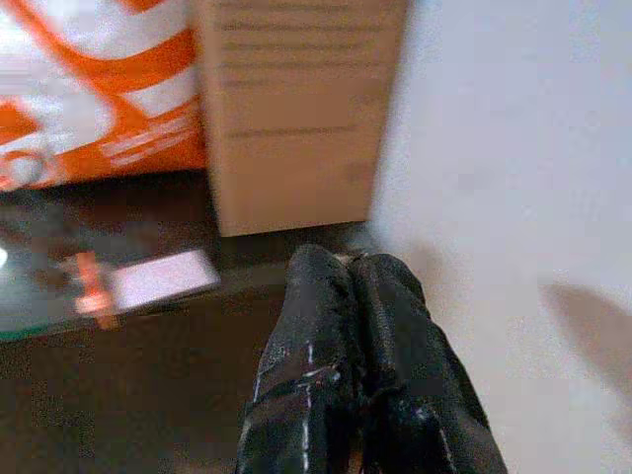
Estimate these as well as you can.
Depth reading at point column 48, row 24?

About 38.7 centimeters

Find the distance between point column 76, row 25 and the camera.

About 39.1 centimeters

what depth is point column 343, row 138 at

About 40.4 centimeters

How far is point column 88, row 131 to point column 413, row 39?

About 36.7 centimeters

